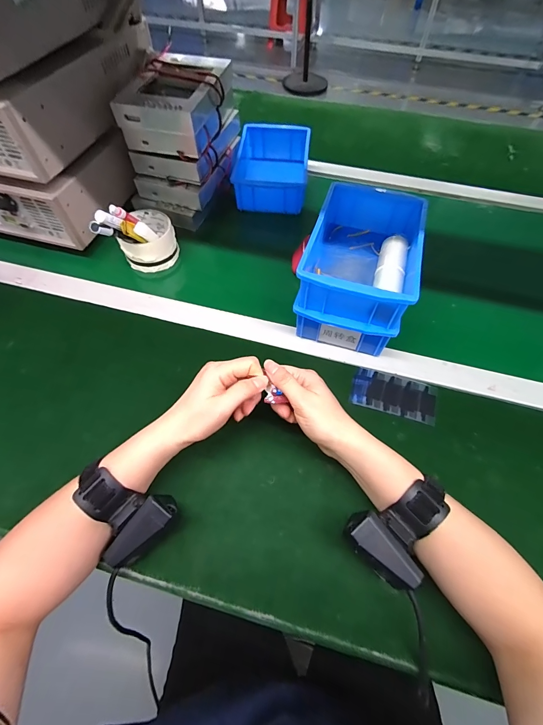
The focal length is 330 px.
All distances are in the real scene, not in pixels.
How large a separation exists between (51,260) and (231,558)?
2.084ft

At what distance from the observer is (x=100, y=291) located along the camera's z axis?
1.716 ft

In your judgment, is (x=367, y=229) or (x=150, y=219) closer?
(x=367, y=229)

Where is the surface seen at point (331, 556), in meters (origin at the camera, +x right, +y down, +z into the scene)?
(0.061, 0.195, 0.323)

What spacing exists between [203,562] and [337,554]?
0.439ft

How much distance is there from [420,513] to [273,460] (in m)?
0.162

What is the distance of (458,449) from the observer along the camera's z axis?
39.0 cm

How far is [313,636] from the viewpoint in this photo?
29.6 cm

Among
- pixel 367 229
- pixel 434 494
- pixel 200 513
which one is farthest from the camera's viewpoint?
pixel 367 229

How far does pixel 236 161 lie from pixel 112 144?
8.26 inches

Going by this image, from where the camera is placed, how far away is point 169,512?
0.307m

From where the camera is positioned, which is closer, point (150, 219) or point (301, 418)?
point (301, 418)

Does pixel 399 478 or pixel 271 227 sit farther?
pixel 271 227

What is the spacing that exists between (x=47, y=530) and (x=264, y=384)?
0.755ft

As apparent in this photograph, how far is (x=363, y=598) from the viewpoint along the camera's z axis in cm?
30.7

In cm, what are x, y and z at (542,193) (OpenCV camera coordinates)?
(59.3, -36.8, 69.9)

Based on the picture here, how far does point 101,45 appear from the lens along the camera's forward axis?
1.573ft

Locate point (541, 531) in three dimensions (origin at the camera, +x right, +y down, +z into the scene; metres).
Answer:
(0.294, 0.184, 0.345)

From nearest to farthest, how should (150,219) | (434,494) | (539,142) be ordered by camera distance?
(434,494), (150,219), (539,142)

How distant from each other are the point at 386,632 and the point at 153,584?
0.223 metres

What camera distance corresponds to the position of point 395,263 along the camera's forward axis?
0.414 m

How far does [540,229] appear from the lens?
0.614m

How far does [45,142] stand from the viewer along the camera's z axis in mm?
437
